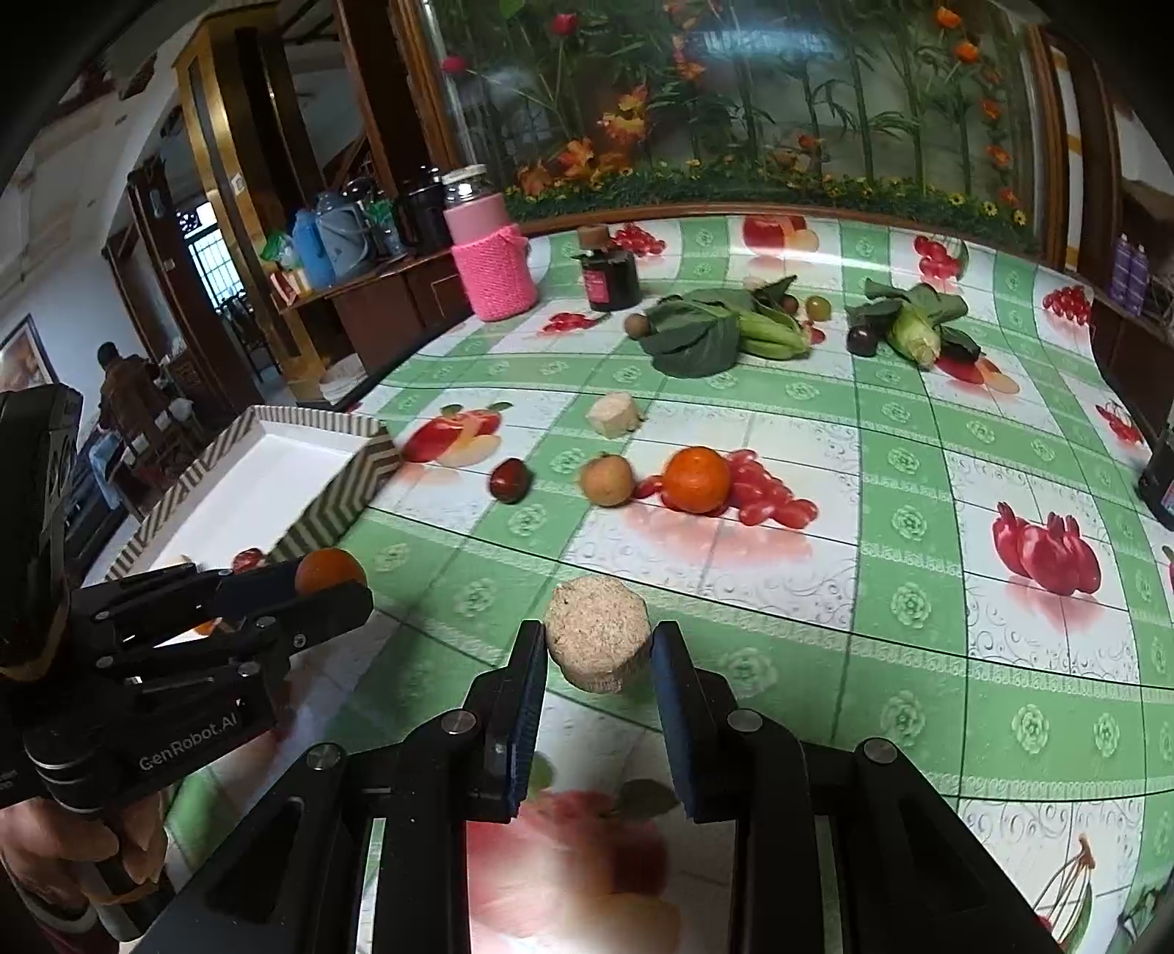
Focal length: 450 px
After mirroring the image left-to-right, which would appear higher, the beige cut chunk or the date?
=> the date
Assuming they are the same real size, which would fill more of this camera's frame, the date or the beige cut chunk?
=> the beige cut chunk
